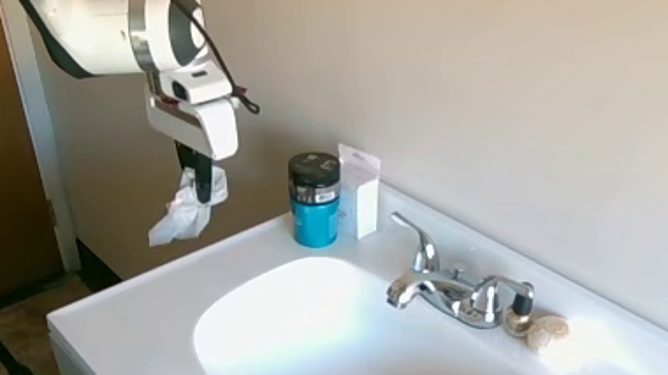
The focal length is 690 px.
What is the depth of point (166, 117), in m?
0.997
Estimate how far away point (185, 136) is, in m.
0.971
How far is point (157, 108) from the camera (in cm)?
101.2
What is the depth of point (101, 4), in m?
0.797
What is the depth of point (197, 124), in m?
0.933
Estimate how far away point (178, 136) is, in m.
0.989
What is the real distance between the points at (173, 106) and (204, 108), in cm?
6.8
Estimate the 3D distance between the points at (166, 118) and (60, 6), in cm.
27.2
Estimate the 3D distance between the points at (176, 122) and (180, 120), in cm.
1.3
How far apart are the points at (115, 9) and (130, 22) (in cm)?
2.5
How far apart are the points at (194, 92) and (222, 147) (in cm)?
7.9
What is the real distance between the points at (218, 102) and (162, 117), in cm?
13.5
